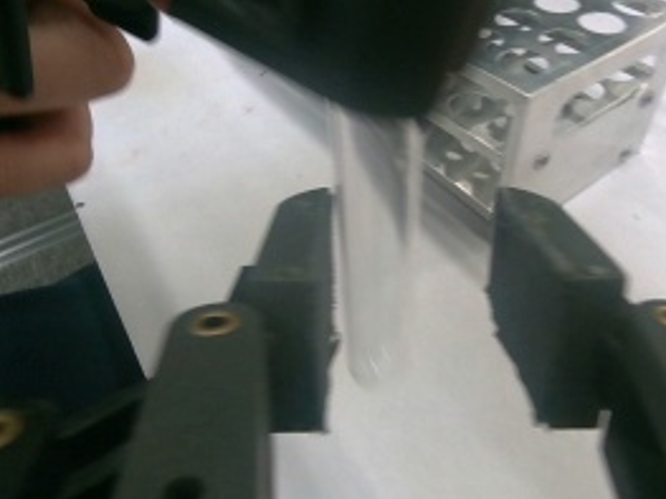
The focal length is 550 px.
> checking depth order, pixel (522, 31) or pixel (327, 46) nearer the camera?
Pixel (327, 46)
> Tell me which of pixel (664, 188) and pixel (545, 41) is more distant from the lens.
Pixel (664, 188)
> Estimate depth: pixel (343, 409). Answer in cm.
Around 19.5 centimetres
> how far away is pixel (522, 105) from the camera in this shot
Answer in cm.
Around 18.8 centimetres
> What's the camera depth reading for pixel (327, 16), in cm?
Around 6.7 centimetres
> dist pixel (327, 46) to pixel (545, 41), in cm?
Around 17.2 centimetres
